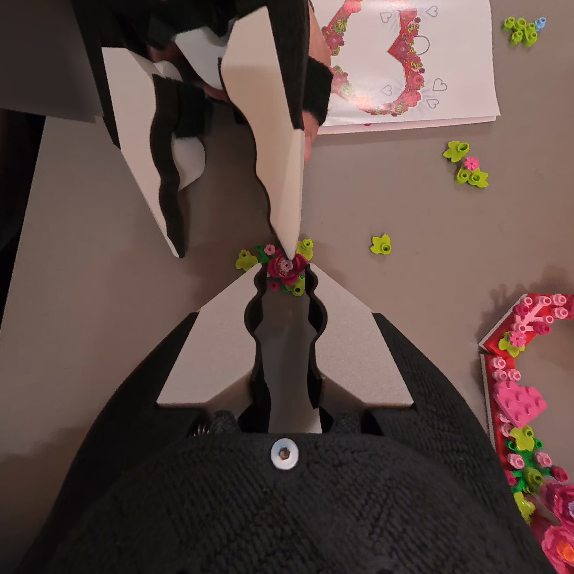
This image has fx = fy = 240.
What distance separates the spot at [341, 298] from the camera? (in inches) Its depth is about 4.1 inches.
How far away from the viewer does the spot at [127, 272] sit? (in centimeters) Depth: 17.2 centimeters.
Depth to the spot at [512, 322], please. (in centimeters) Maybe 15.4 centimeters.
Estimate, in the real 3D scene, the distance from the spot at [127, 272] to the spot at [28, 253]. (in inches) I'd say 2.9 inches.
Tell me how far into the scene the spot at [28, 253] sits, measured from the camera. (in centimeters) Maybe 17.4 centimeters.
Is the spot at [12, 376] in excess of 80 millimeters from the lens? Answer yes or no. yes
